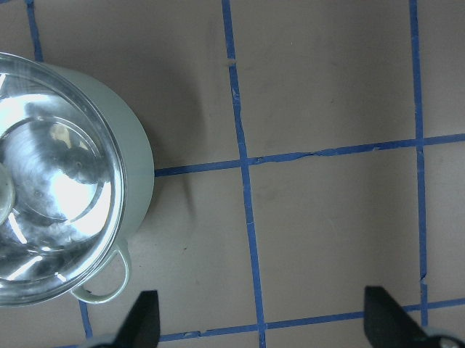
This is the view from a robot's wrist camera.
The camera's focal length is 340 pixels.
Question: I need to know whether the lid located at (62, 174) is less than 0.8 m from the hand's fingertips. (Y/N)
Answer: Y

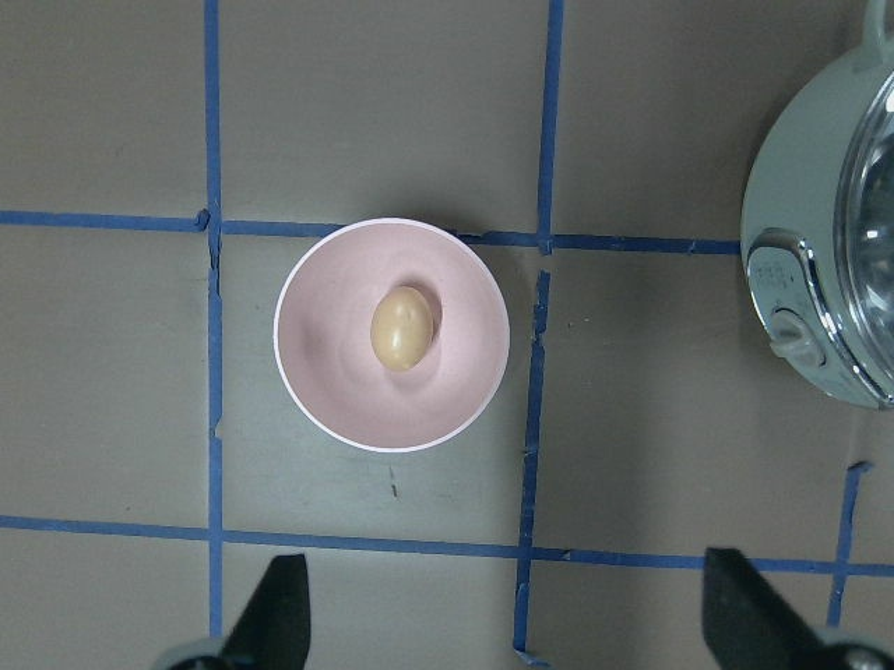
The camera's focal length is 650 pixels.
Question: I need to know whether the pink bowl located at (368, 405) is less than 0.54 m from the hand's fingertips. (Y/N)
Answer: Y

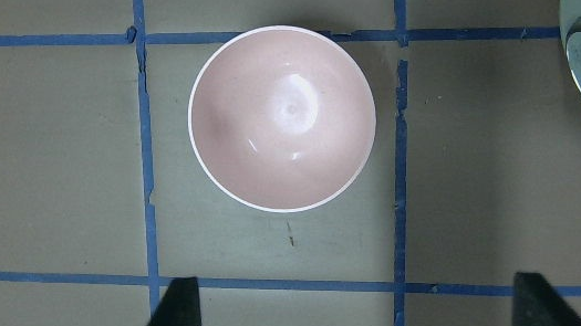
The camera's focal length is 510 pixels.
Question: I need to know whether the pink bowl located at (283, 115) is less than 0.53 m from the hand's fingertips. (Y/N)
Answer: Y

